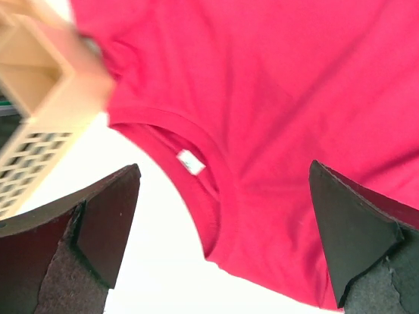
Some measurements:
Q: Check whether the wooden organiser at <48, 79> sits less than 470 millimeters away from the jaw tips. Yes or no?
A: yes
